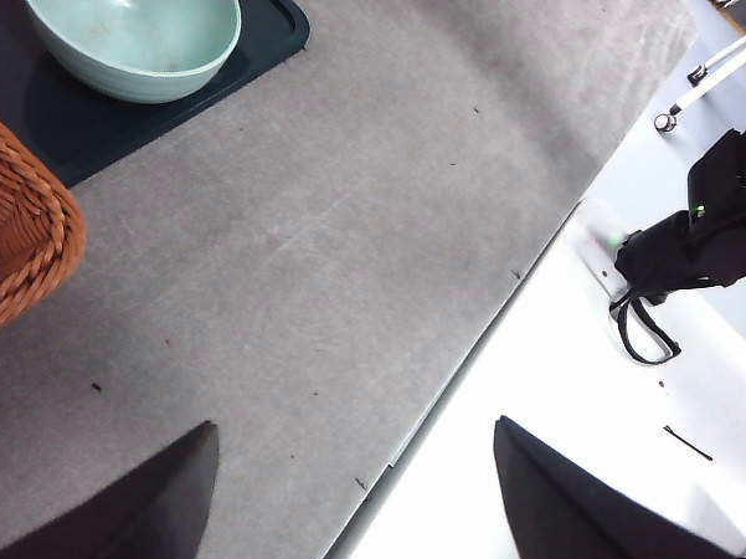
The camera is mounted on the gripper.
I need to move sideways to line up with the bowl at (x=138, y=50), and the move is 14.6 cm left.
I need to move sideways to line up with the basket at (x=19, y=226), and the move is 16.1 cm left.
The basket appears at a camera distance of 26.8 cm.
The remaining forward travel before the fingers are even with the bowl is 30.4 cm.
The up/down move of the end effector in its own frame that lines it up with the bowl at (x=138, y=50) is 9.4 cm up.
